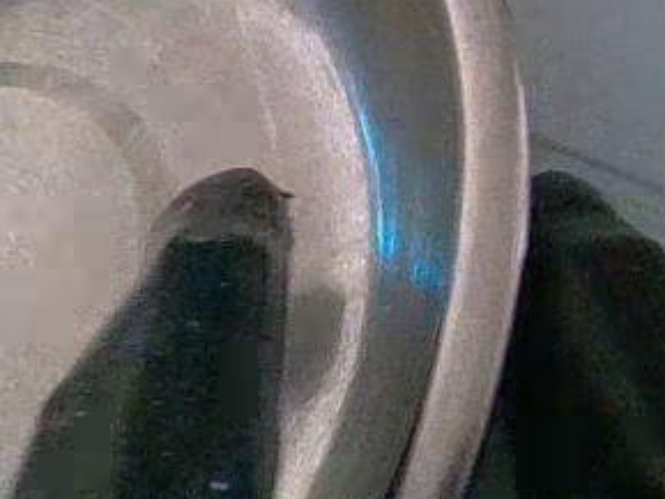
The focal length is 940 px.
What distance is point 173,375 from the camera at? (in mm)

67 mm

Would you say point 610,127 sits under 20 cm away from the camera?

Yes

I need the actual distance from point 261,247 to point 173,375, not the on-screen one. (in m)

0.018 m

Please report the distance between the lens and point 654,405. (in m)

0.065 m

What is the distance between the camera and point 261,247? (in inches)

3.2 in

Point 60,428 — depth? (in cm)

6.7 cm

